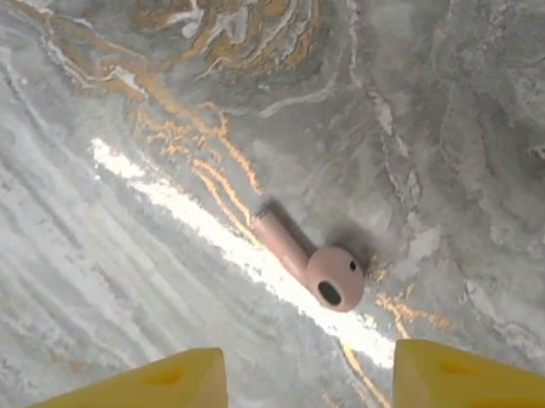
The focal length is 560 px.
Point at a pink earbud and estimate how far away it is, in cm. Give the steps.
Position in the image: (331, 271)
Endpoints: (263, 209), (358, 300)
Size in pixels = sqrt((358 - 263)**2 + (300 - 209)**2) = 132 px
Physical size ~ 3.3 cm
Depth = focal length * physical size / size in pixels = 560 * 3.3 / 132 = 14.0 cm
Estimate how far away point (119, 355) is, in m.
0.163
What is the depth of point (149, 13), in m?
0.138
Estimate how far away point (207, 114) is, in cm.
14.0
